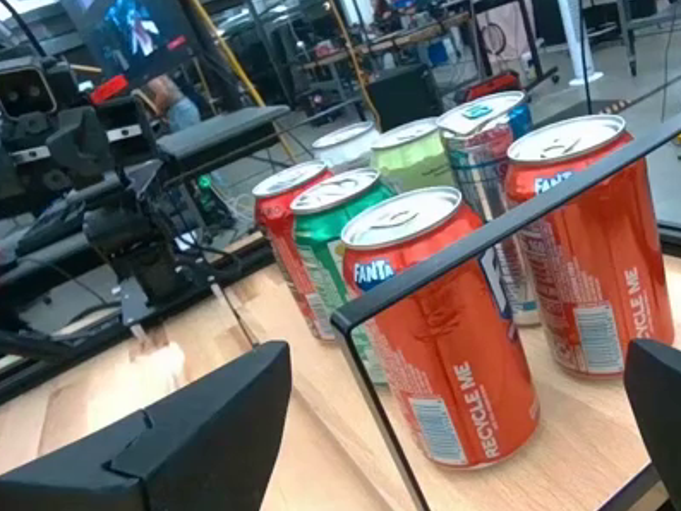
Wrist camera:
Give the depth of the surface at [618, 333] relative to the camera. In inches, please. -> 9.8 inches.
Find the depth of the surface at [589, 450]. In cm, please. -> 23.3 centimetres.
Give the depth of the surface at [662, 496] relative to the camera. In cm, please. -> 23.0 centimetres.
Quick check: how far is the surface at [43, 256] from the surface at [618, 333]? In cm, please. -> 108.9 centimetres.
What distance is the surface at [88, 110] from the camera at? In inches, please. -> 21.5 inches.
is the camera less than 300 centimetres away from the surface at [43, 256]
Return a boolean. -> True
